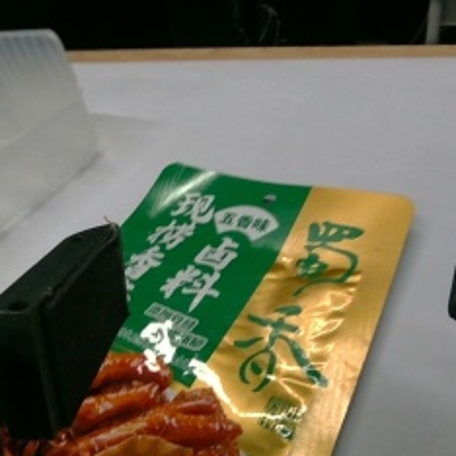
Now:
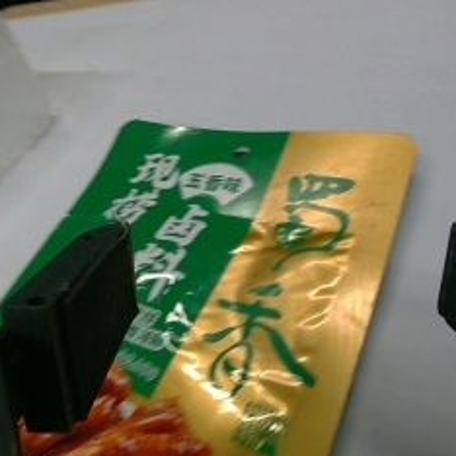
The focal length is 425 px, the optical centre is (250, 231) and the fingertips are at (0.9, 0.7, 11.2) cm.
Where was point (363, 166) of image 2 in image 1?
[371, 219]
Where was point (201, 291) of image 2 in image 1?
[234, 307]
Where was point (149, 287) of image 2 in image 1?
[189, 300]
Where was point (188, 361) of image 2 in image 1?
[221, 361]
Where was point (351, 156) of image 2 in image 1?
[361, 210]
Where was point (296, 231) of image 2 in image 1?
[314, 266]
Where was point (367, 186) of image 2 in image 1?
[373, 235]
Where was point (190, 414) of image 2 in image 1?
[223, 402]
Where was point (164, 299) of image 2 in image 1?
[202, 310]
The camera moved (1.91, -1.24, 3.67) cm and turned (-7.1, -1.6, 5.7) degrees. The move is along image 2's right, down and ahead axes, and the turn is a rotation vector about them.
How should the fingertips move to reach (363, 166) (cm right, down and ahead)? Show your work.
Match in image 1: (371, 219)
Lens distortion: small
With the camera's turn undone = (371, 219) rotated by (7.1, 1.6, -5.7) degrees = (381, 153)
Parallax in x = 381 − 363 = 18 px
Pixels from centre = 381 − 250 = 131 px
Depth = (focal length × move right − pixels from centre × move ahead) ÷ parallax = (425 × 1.91 − 131 × 3.67) ÷ 18 = (811.75 − 480.77) ÷ 18 = 330.98 ÷ 18 = 18.4 cm
Right of the camera = (x − centre x) × depth ÷ focal length = (363 − 250) × 18.4 ÷ 425 = 4.9 cm
Down from the camera = (y − centre y) × depth ÷ focal length = (166 − 231) × 18.4 ÷ 425 = -2.8 cm
From the fingertips = (right, down, depth) − fingertips = (4.9, -2.8, 18.4) − (0.9, 0.7, 11.2) = (4.0, -3.5, 7.2) cm
Is that point where the fingertips would close? no
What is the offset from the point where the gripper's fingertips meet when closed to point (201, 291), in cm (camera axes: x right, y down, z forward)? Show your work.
Match in image 1: (234, 307)
Lens distortion: small
With the camera's turn undone = (234, 307) rotated by (7.1, 1.6, -5.7) degrees = (251, 254)
Parallax in x = 251 − 201 = 50 px
Pixels from centre = 251 − 250 = 1 px
Depth = (focal length × move right − pixels from centre × move ahead) ÷ parallax = (425 × 1.91 − 1 × 3.67) ÷ 50 = (811.75 − 3.67) ÷ 50 = 808.08 ÷ 50 = 16.2 cm
Right of the camera = (x − centre x) × depth ÷ focal length = (201 − 250) × 16.2 ÷ 425 = -1.9 cm
Down from the camera = (y − centre y) × depth ÷ focal length = (291 − 231) × 16.2 ÷ 425 = 2.3 cm
From the fingertips = (right, down, depth) − fingertips = (-1.9, 2.3, 16.2) − (0.9, 0.7, 11.2) = (-2.8, 1.6, 5.0) cm
Is that point where the fingertips would close? no
